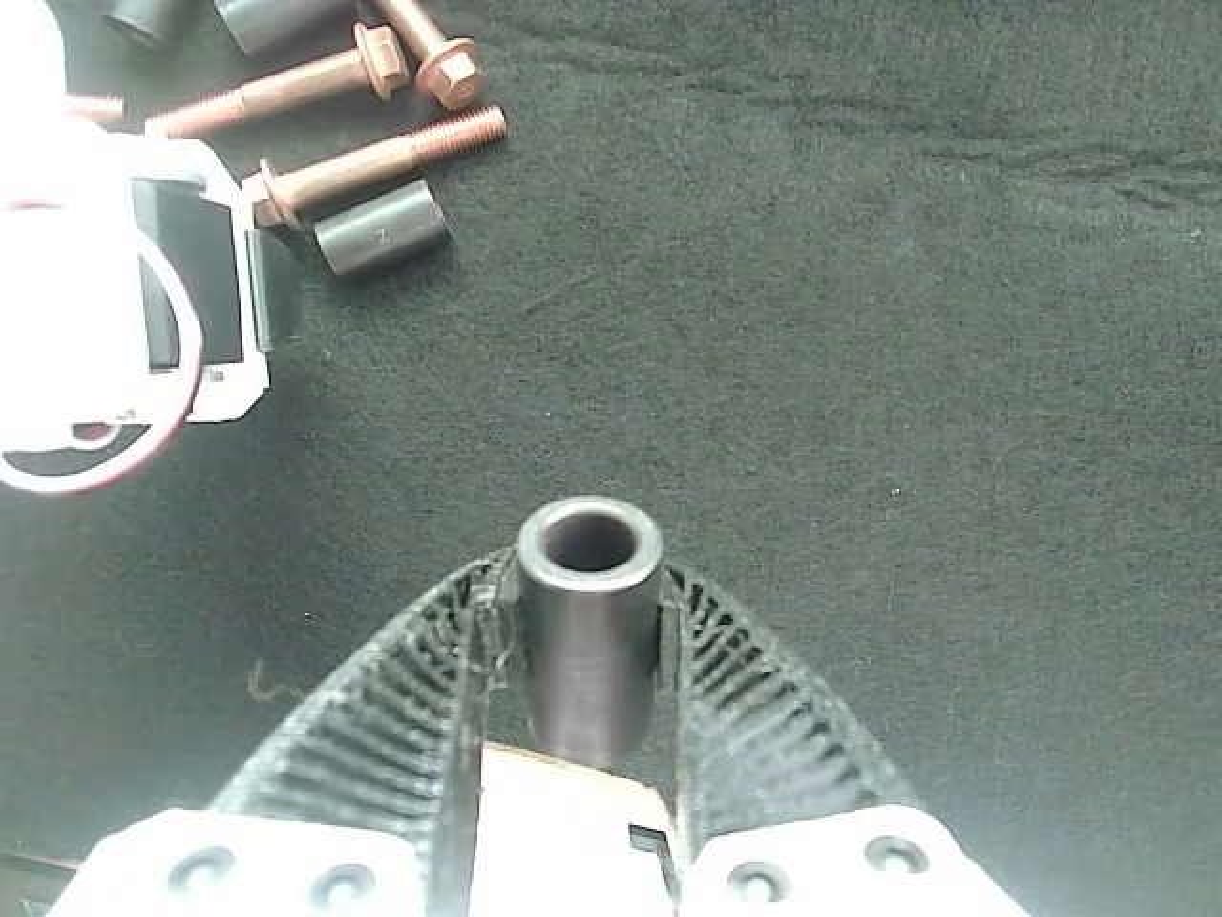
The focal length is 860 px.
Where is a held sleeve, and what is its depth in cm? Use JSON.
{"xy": [587, 661], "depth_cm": 12.0}
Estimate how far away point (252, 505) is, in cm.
25.6
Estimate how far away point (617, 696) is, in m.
0.12
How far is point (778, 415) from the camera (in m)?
0.27
